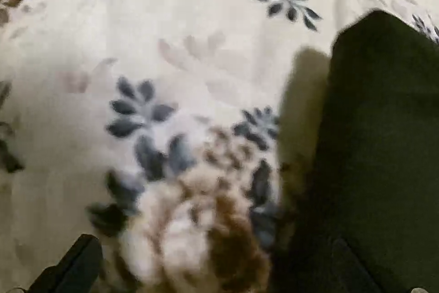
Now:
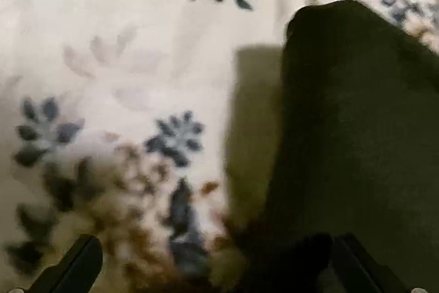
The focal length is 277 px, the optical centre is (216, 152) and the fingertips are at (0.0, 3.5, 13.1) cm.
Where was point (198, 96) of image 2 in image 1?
[276, 95]
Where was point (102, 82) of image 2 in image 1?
[195, 74]
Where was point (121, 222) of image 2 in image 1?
[209, 192]
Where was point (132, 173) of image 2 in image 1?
[221, 150]
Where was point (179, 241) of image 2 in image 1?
[258, 211]
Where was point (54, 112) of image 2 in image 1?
[150, 93]
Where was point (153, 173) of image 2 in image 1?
[240, 153]
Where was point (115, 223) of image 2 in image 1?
[204, 192]
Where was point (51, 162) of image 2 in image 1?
[144, 136]
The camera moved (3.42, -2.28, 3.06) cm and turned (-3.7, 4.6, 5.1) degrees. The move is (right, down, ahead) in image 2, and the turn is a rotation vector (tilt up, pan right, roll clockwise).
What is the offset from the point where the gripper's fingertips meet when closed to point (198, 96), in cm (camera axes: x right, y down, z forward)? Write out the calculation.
Same point in image 1: (276, 95)
Lens distortion: small
With the camera's turn undone = (276, 95) rotated by (3.7, -4.6, -5.1) degrees = (248, 73)
Disparity in x = 248 - 198 = 50 px
Pixels from centre = 248 - 216 = 32 px
Depth = (focal length * move right - pixels from centre * move ahead) / disparity = (277 * 3.42 - 32 * 3.06) / 50 = (947.34 - 97.92) / 50 = 849.42 / 50 = 17.0 cm
Right of the camera = (x - centre x) * depth / focal length = (198 - 216) * 17.0 / 277 = -1.1 cm
Down from the camera = (y - centre y) * depth / focal length = (96 - 152) * 17.0 / 277 = -3.4 cm
Offset = (right, down, depth) - fingertips = (-1.1, -3.4, 17.0) - (0.0, 3.5, 13.1) = (-1.1, -6.9, 3.9) cm
Between the fingers? no
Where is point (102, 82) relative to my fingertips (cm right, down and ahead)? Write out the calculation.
Same point in image 1: (195, 74)
Lens distortion: too large to triangulate
Depth by eye ≈ 15.3 cm
Right of the camera ≈ -6.9 cm
Down from the camera ≈ -4.2 cm
Offset = (right, down, depth) - fingertips = (-6.9, -4.2, 15.3) - (0.0, 3.5, 13.1) = (-6.9, -7.7, 2.2) cm
Between the fingers? no
